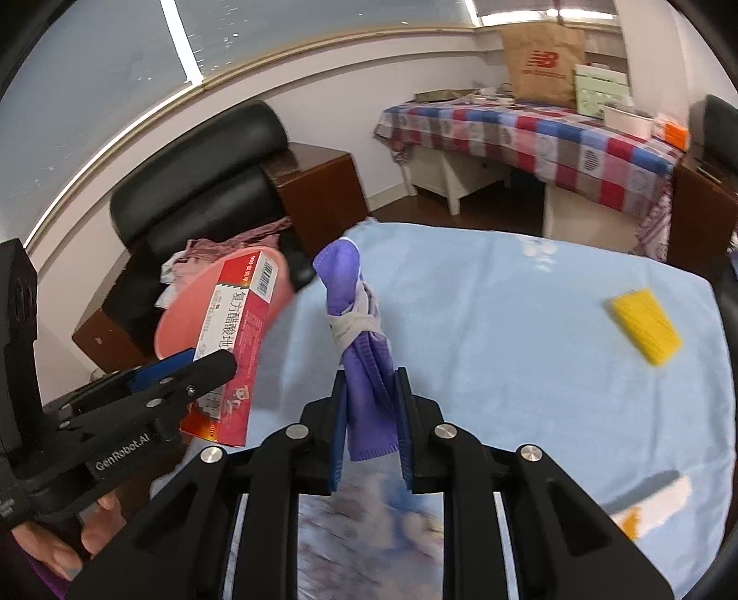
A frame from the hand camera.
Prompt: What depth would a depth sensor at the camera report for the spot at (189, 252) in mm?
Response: 821 millimetres

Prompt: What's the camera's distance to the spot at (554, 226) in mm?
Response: 810 millimetres

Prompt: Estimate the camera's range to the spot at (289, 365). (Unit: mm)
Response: 270 millimetres

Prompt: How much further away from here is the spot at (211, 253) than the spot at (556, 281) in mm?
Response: 531 millimetres

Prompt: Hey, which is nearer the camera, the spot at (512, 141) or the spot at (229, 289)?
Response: the spot at (229, 289)

